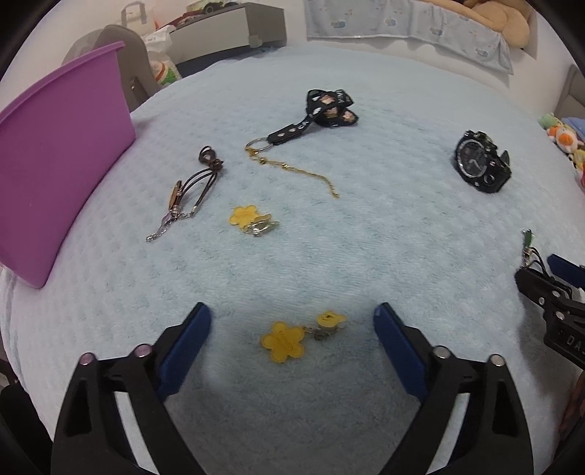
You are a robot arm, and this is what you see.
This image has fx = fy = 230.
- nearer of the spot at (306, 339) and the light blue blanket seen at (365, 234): The spot at (306, 339)
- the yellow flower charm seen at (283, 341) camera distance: 0.100 metres
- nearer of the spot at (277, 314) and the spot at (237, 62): The spot at (277, 314)
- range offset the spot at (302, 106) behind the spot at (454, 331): 0.166 metres
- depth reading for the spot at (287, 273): 0.122 metres
